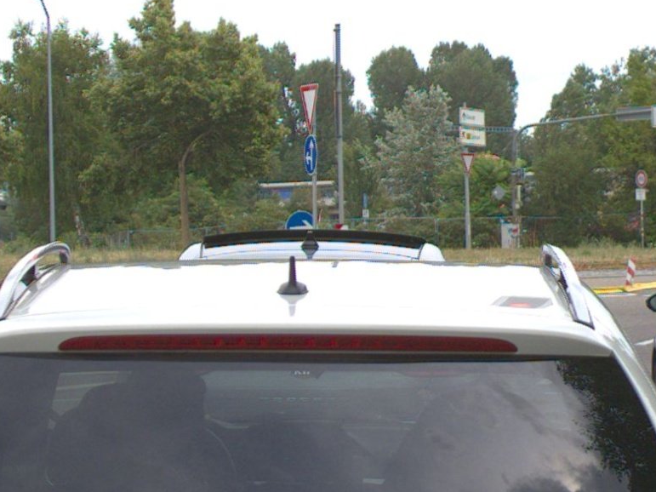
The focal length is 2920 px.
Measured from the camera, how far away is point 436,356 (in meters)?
4.53

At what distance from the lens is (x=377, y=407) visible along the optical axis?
439 cm

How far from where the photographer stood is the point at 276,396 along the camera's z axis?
446cm

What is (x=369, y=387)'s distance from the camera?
15.0 ft

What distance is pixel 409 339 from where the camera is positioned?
4732mm

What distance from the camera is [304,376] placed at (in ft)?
15.1
